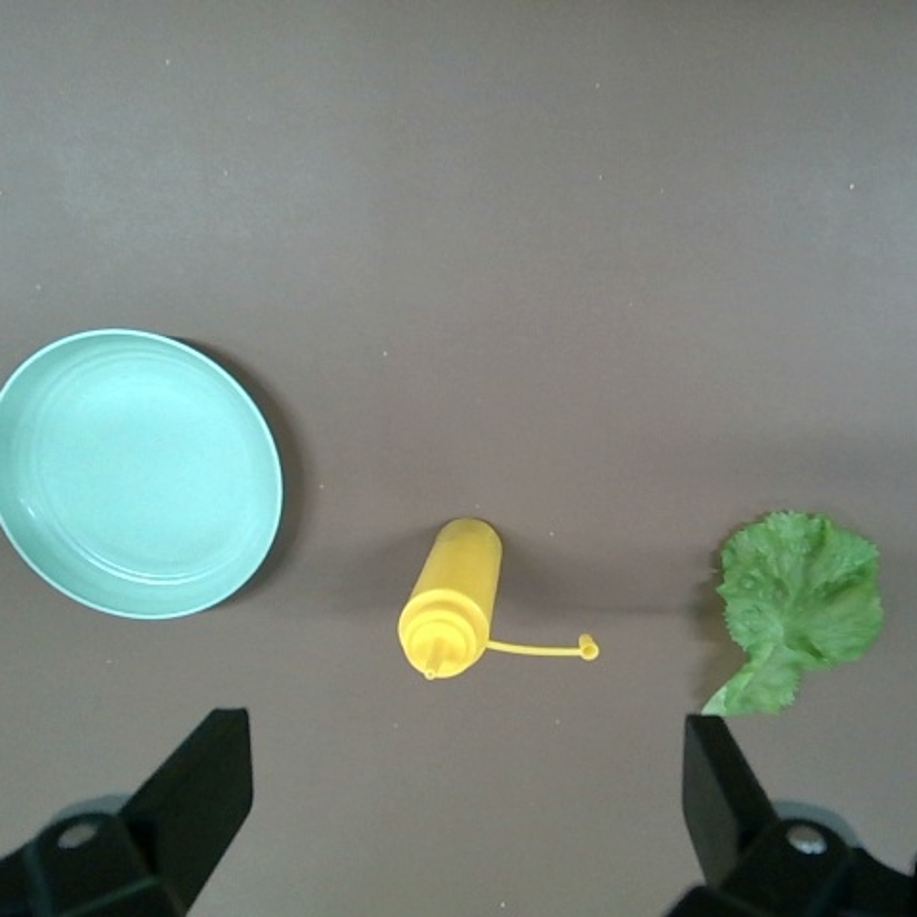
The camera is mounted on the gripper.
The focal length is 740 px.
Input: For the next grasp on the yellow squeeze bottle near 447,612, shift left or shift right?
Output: Left, that's it.
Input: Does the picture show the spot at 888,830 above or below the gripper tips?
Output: In the picture, the spot at 888,830 is below the gripper tips.
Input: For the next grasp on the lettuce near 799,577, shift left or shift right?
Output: Right, that's it.
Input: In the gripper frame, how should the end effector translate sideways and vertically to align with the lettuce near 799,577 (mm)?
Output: To line the gripper up with the lettuce near 799,577 in its own frame, it should move 207 millimeters right and 61 millimeters down.
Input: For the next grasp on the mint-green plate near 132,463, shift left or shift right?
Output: Left, that's it.
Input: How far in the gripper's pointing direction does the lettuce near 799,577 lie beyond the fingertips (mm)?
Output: Approx. 342 millimeters.
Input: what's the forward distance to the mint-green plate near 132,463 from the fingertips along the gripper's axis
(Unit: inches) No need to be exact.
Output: 14 inches.
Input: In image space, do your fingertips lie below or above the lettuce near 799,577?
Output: The fingertips appear below the lettuce near 799,577 in the photo.
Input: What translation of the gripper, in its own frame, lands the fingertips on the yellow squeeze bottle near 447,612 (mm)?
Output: Shift 25 millimeters left, 40 millimeters down and 205 millimeters forward.
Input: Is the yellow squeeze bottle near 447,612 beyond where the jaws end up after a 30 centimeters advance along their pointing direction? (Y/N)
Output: N
